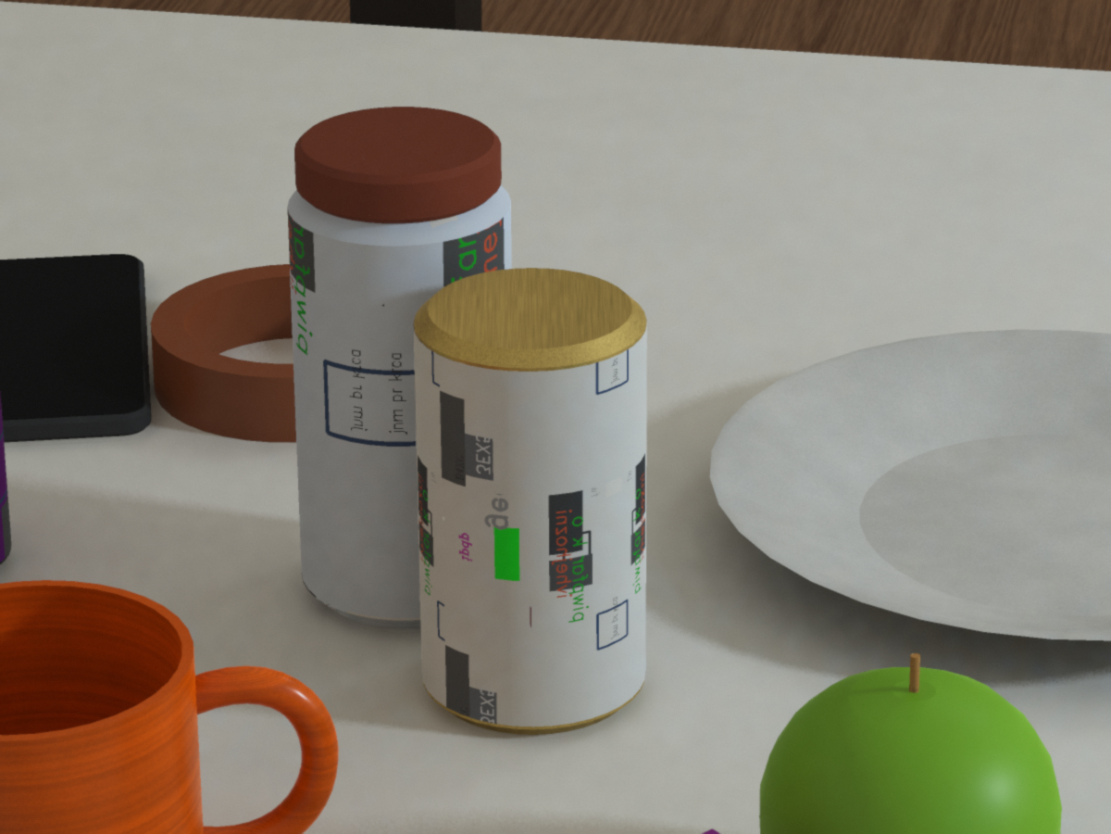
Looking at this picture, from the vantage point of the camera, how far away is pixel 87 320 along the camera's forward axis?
136.2cm

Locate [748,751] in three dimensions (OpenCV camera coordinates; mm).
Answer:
(55, 96, 1098)

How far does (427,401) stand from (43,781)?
0.183 m

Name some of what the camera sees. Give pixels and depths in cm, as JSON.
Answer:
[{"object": "can", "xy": [531, 499], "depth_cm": 107.1}]

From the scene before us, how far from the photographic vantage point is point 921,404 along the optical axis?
128.6cm

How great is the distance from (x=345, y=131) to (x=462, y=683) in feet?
0.553

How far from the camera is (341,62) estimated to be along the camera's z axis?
163.0cm

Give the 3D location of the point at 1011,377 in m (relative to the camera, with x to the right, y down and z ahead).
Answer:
(0.155, -0.013, 1.299)

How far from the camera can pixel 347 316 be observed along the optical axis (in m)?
1.120

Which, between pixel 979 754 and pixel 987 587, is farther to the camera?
pixel 987 587

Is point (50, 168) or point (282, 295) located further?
point (50, 168)

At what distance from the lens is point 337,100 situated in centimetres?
158.8

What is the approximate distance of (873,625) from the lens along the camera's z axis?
45.95 inches

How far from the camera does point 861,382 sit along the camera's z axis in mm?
1288

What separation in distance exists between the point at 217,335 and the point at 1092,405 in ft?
1.010

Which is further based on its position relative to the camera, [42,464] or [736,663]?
[42,464]

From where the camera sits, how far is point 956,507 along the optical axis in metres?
1.231

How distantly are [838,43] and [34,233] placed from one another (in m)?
2.060
